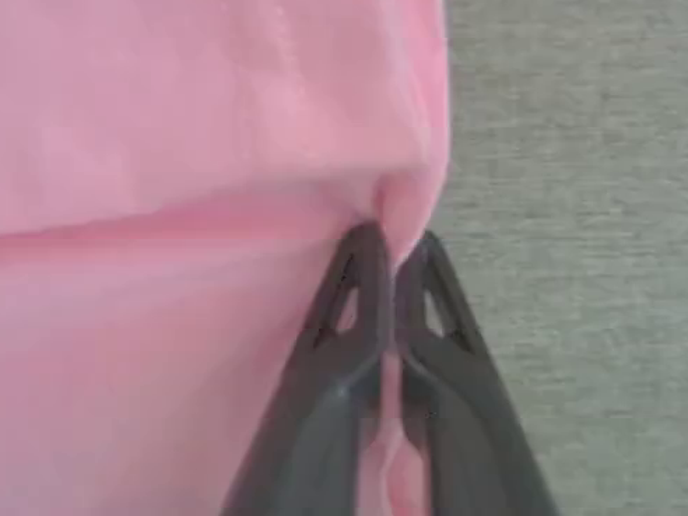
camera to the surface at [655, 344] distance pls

0.13 meters

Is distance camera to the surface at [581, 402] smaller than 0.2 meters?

yes

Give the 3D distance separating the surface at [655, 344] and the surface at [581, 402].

0.02 meters

